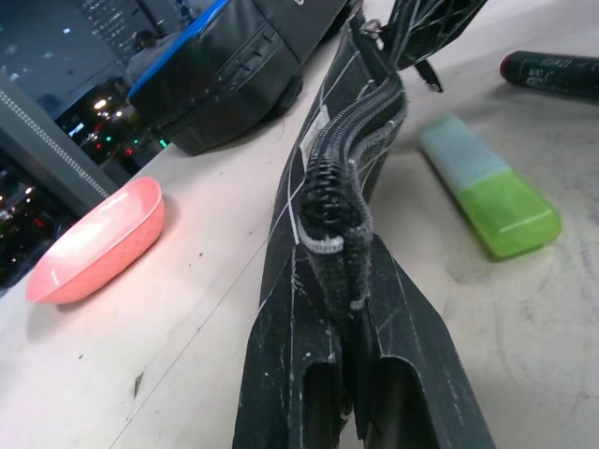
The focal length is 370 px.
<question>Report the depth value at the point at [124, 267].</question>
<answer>Roughly 0.313m.</answer>
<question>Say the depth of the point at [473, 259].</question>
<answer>Roughly 0.149m.</answer>
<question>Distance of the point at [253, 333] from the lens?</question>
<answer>Roughly 0.067m.</answer>
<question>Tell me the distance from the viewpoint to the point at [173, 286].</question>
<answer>Roughly 0.260m.</answer>
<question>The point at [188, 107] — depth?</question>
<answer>Roughly 0.384m.</answer>
